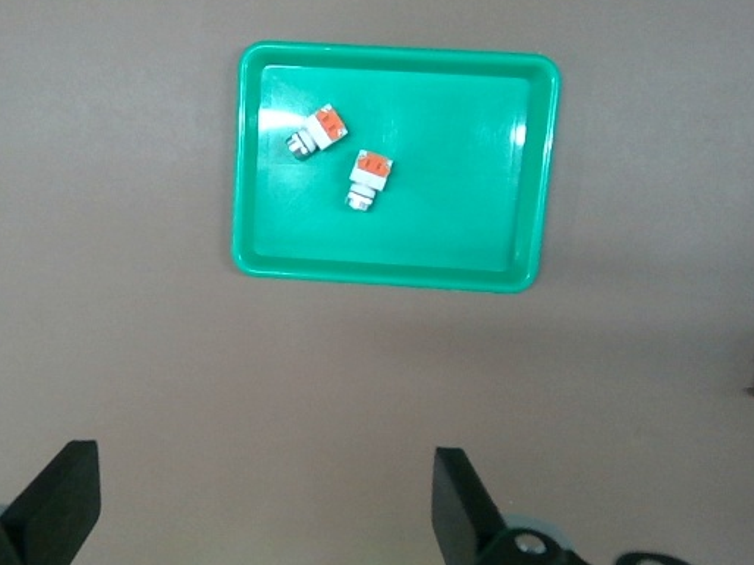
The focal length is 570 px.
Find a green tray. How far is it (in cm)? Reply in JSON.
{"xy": [462, 121], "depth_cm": 62.3}
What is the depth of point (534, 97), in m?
0.61
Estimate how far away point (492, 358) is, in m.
0.67
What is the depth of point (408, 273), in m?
0.64
